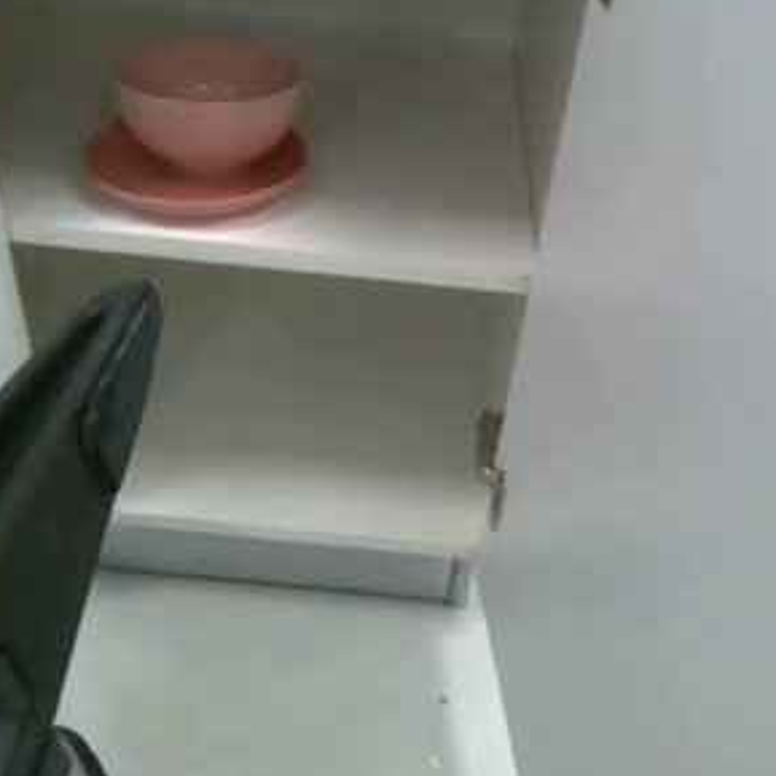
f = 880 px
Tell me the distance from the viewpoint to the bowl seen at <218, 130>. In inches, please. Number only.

24.7

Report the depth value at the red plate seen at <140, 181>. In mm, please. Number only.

639

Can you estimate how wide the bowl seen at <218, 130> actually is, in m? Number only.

0.127

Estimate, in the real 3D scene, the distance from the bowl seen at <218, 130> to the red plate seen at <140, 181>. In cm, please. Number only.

7.0

